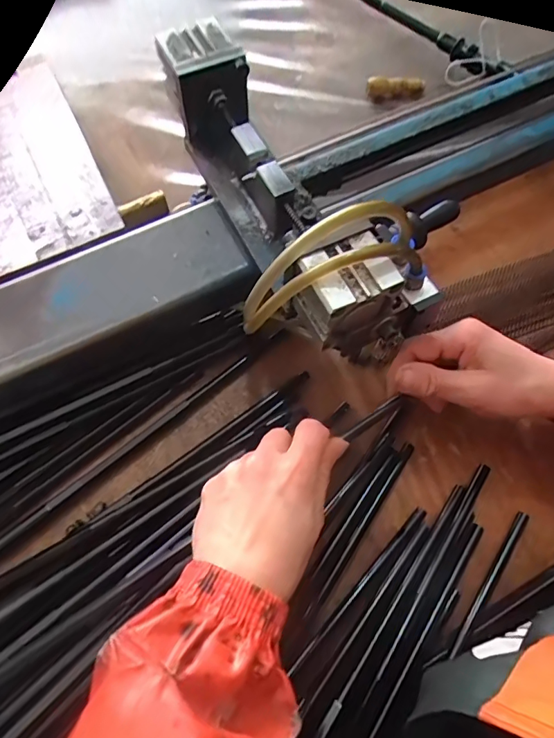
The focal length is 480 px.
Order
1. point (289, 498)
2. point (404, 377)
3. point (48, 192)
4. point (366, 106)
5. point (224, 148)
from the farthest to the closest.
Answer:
1. point (366, 106)
2. point (48, 192)
3. point (224, 148)
4. point (404, 377)
5. point (289, 498)

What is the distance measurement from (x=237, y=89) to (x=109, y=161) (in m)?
0.220

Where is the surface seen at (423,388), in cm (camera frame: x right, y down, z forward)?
(10.1, 1.4, 32.7)

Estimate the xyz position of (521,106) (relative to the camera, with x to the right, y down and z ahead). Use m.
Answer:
(0.227, -0.245, 0.443)

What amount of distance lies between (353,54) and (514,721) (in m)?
0.653

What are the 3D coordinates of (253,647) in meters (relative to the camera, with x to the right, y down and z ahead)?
(-0.011, 0.133, 0.228)

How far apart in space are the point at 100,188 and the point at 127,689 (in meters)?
0.372

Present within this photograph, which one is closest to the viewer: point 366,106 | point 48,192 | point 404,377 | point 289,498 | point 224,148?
point 289,498

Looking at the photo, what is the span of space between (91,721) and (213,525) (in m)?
0.102

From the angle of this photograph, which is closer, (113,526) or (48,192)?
(113,526)

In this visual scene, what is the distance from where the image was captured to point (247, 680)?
0.715 feet

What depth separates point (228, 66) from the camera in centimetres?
35.2

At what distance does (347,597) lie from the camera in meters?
0.349

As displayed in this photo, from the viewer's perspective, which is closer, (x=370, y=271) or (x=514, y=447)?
(x=370, y=271)

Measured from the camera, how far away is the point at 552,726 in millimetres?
171

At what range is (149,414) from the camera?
1.317ft

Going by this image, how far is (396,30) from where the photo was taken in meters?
0.562

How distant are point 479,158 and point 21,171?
424 mm

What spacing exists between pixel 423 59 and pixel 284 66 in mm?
162

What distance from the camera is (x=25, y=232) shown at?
15.39 inches

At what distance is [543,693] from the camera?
0.185 meters

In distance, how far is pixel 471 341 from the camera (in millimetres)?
323

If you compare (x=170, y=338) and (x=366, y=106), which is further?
(x=366, y=106)
